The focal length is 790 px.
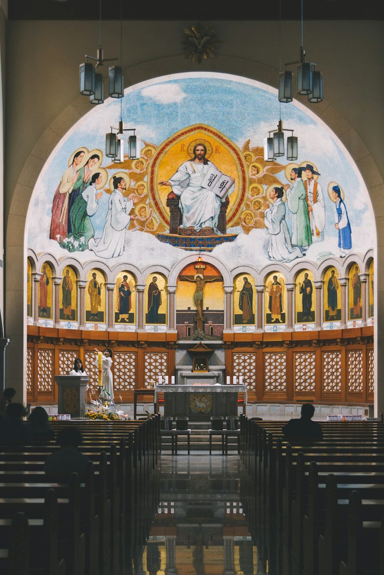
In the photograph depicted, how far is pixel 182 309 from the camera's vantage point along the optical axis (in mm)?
25850

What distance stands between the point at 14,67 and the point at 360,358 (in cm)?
1202

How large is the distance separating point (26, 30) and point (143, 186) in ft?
22.8

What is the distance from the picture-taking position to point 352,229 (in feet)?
73.3

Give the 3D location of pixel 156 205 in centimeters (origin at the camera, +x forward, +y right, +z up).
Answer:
(2524, -112, 261)

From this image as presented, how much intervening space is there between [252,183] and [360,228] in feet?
14.2

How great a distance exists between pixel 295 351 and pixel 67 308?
23.3ft

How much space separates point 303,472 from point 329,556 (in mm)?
1718

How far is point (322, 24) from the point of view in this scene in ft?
62.4

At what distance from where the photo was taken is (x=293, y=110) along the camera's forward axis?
70.8 feet

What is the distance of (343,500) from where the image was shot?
606cm

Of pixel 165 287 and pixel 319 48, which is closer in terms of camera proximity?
pixel 319 48

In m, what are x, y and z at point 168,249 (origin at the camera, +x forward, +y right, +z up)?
(25.63, -0.77, 1.24)

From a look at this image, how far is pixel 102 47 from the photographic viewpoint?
19.1 m

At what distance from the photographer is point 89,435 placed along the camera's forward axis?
1171cm

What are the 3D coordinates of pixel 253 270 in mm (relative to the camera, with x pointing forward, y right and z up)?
(25470, 1988, 534)

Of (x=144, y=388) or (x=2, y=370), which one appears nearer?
(x=2, y=370)

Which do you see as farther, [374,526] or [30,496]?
[30,496]

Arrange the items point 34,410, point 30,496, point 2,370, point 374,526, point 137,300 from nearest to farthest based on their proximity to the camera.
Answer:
point 374,526 → point 30,496 → point 34,410 → point 2,370 → point 137,300

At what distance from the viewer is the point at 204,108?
23298mm

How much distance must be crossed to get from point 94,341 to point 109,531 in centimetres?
1672

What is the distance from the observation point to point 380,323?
18.4m

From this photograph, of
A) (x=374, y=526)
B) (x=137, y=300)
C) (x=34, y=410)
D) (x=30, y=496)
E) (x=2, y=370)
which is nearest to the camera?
(x=374, y=526)
